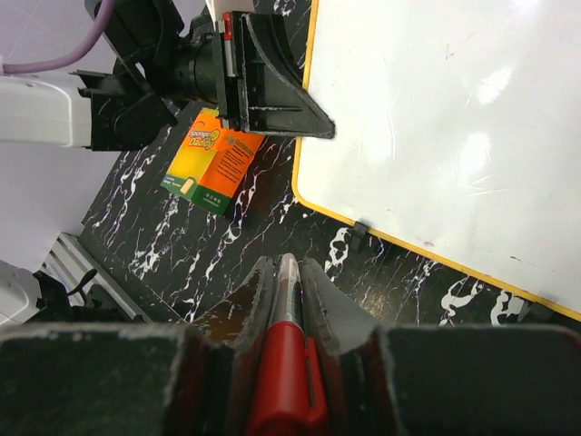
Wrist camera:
sensor-to-point [182, 280] distance: 50.1 cm
farther one between point [26, 248] and point [456, 297]: point [26, 248]
how much farther point [137, 127] is than point [518, 303]: 5.6 cm
point [454, 272] range from camera: 32.4 cm
camera range to point [222, 279]: 46.4 cm
